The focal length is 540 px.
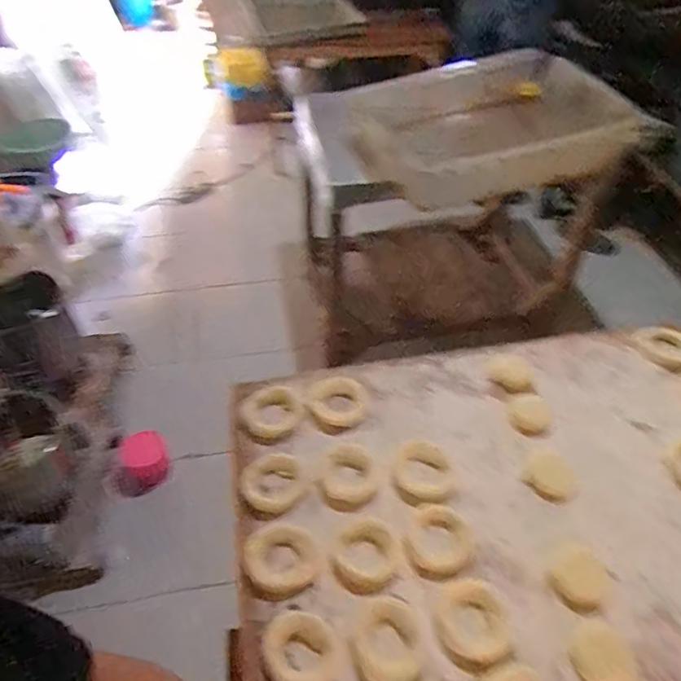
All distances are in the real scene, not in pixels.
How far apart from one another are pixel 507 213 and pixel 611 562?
1.796m

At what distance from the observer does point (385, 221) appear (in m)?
2.015

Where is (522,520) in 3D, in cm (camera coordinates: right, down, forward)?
(18.2, 18.0, 54.5)

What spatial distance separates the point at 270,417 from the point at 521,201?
1818 mm

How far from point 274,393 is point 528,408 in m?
0.297

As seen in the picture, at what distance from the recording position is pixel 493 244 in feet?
7.126

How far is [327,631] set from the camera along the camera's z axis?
1.556 feet

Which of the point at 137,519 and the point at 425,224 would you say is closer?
the point at 137,519

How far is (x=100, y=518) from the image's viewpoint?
5.051ft

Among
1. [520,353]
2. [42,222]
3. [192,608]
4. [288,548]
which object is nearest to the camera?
[288,548]

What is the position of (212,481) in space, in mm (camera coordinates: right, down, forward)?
(-399, 437, 1696)

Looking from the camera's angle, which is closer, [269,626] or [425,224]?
[269,626]

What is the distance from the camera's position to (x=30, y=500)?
1344 millimetres

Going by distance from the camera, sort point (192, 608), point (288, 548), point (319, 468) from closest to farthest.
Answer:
point (288, 548), point (319, 468), point (192, 608)

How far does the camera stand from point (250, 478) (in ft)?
1.865

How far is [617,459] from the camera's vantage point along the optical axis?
59.5 centimetres

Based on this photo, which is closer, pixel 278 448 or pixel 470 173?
pixel 278 448

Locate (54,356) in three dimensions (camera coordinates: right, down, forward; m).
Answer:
(-0.823, 0.046, 1.570)

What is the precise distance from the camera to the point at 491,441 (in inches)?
23.57

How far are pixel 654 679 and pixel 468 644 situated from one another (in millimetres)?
151

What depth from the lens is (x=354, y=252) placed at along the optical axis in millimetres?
2138

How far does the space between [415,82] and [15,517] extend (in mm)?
1612

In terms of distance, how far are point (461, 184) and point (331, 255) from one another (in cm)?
72.8
